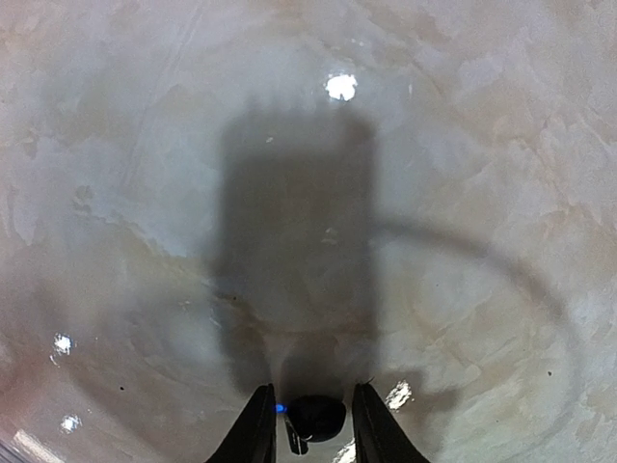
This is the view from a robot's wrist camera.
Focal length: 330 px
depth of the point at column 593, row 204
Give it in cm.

I'd estimate 7.5 cm.

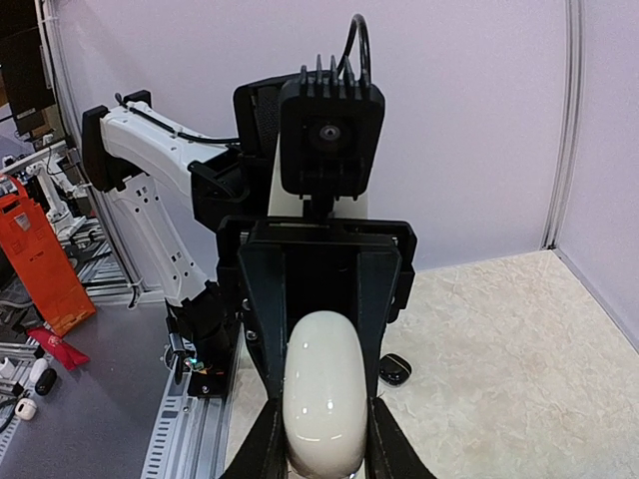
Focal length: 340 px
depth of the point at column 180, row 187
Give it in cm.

I'd estimate 30.0 cm.

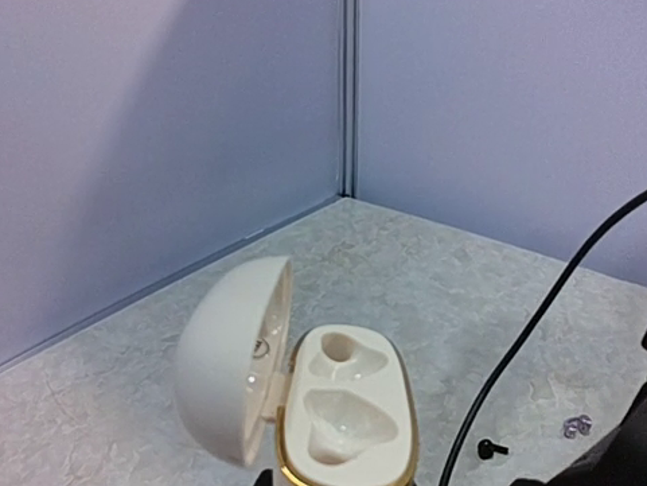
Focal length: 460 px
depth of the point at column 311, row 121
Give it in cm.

I'd estimate 86.7 cm.

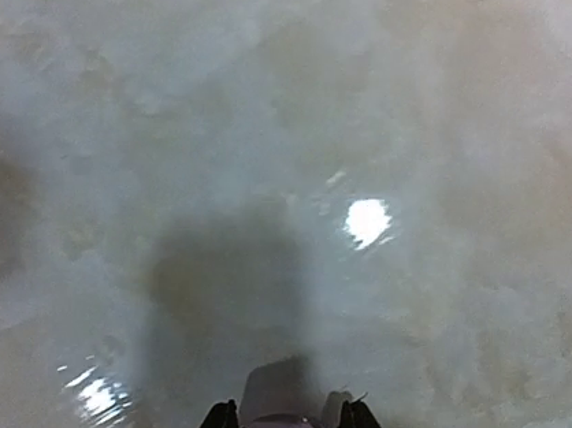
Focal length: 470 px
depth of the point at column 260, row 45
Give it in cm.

I'd estimate 11.4 cm.

